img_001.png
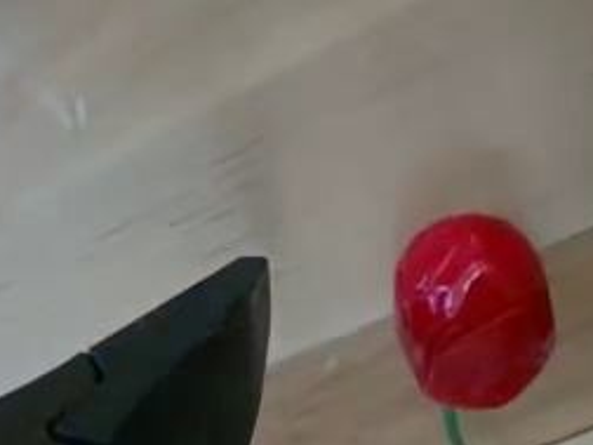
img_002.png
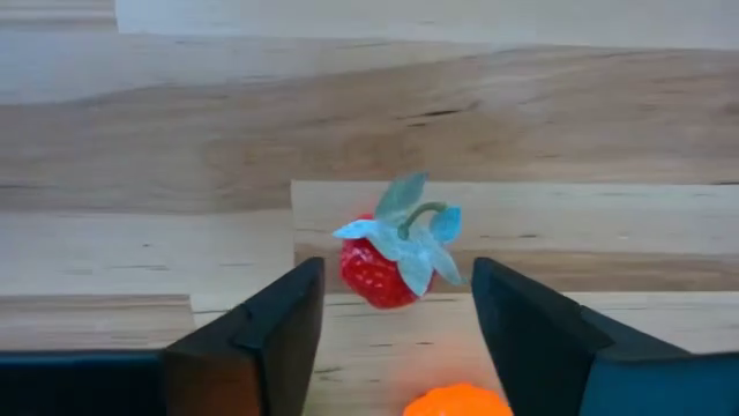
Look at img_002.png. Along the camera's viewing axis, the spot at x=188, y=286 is 138 millimeters out.
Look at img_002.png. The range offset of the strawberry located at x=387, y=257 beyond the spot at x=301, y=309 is 23 millimeters.
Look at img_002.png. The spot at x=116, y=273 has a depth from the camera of 135 millimeters.
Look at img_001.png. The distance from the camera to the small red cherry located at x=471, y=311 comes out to 96 millimeters.
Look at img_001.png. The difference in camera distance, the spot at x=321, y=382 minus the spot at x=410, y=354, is 29 millimeters.
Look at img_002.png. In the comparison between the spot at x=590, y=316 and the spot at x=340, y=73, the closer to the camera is the spot at x=590, y=316.
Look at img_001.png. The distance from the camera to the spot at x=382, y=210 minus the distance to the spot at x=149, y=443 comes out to 39 millimeters.
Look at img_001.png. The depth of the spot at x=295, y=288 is 119 millimeters.
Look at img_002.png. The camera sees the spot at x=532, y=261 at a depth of 141 millimeters.
